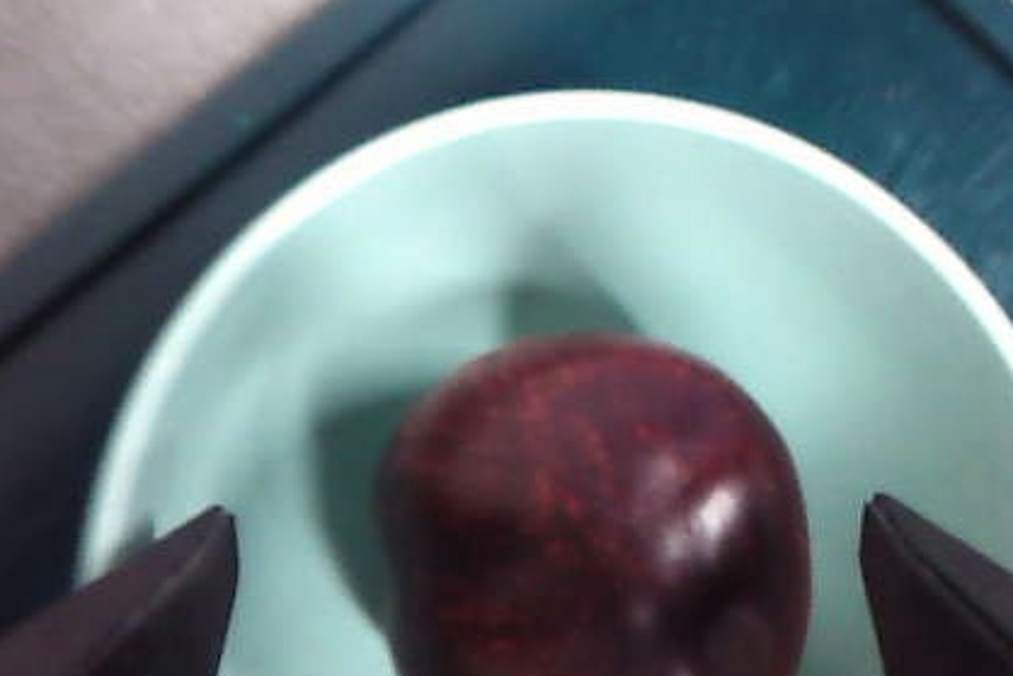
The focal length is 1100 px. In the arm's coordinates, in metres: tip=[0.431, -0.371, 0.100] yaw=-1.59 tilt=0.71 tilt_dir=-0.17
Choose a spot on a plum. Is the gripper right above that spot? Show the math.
Plum: pixel (599, 565)
Spot straight below the gripper: (562, 532)
Offset right in the image: about 0.004 m
Offset up in the image: about -0.003 m
Image right, in the arm's axes = (cos(yaw), sin(yaw)) = (cos(-1.59), sin(-1.59)) = (-0.019, -1.000)
Image up, in the arm's axes = (-sin(yaw), cos(yaw)) = (1.000, -0.019)
Move = offset right * image right + offset up * image up = 0.004 * (-0.019, -1.000) + (-0.003) * (1.000, -0.019) = (-0.003, -0.004) m
New position = tip + move = (0.431, -0.371) + (-0.003, -0.004) = (0.428, -0.375) m
Distance to move = sqrt((-0.003)^2 + (-0.004)^2) = 0.005 m
Lined up (within 0.02 m)? 0.005 < 0.02, so yes
